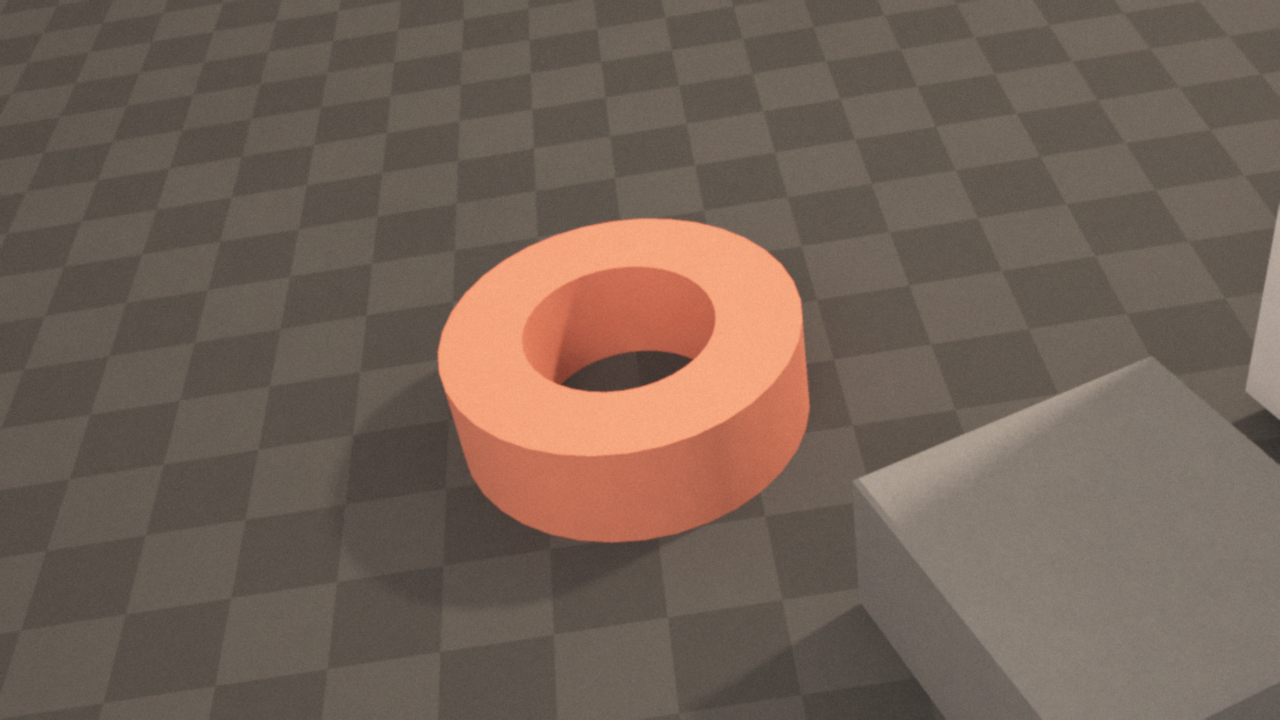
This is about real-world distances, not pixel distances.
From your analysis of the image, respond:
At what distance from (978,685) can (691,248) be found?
99 millimetres

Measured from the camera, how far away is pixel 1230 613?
0.166 m

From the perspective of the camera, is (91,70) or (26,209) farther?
(91,70)

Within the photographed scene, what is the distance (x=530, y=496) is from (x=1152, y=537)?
9.3 centimetres

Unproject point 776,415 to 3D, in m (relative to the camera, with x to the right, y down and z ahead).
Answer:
(0.021, 0.009, 0.222)

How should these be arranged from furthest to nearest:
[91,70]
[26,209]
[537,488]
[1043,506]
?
[91,70]
[26,209]
[537,488]
[1043,506]

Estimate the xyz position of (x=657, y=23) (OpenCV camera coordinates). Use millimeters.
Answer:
(4, -83, 351)

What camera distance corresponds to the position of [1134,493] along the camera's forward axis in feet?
0.596

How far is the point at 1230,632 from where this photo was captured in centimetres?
16.4

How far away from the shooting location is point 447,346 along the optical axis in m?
0.235

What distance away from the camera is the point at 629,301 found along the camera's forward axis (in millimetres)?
250

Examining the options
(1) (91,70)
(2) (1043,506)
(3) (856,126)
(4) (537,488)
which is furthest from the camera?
(1) (91,70)

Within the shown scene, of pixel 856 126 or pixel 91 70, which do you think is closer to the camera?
pixel 856 126

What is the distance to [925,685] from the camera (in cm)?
19.3

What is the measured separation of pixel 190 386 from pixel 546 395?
3.27 inches

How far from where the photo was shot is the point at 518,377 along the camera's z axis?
0.744 feet

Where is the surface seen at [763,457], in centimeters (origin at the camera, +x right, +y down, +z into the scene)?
(1.9, 1.5, 22.4)

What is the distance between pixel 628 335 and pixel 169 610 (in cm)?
9.0

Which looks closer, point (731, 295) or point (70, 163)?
point (731, 295)

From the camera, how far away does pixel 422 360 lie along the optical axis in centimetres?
26.4

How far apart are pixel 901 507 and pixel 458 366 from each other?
0.080 meters

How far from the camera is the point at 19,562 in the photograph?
0.782 ft

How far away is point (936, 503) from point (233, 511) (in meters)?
0.120
